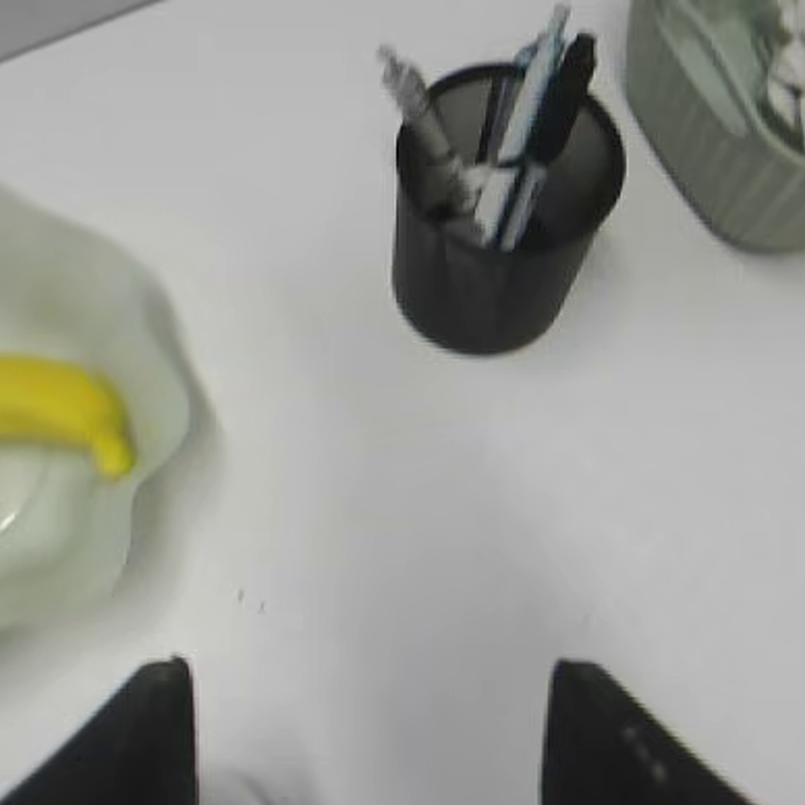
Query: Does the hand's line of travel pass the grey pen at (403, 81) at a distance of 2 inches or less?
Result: no
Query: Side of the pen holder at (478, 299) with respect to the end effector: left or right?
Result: right
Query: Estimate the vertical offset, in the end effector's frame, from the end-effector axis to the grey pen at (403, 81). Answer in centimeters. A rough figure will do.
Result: up: 7 centimeters
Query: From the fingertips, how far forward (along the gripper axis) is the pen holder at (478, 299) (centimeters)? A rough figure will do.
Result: around 29 centimeters
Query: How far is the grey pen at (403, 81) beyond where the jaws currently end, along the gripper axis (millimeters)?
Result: around 263 millimeters
